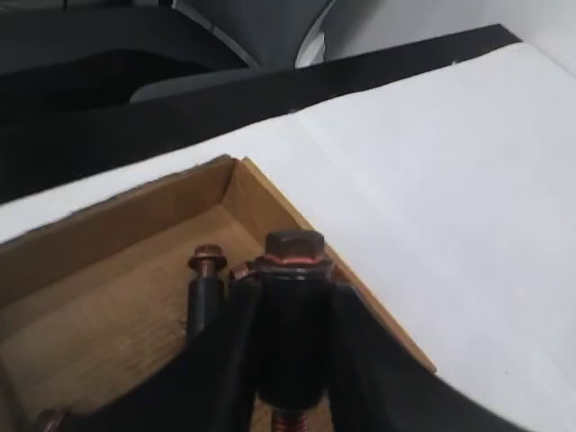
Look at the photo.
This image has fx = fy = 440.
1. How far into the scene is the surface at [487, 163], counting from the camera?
About 37.2 cm
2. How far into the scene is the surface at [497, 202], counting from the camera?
About 34.4 cm
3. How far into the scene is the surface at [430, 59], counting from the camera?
About 45.4 cm
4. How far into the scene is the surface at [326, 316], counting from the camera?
About 10.8 cm
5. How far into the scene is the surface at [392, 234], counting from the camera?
About 29.6 cm
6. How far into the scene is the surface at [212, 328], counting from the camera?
About 9.0 cm
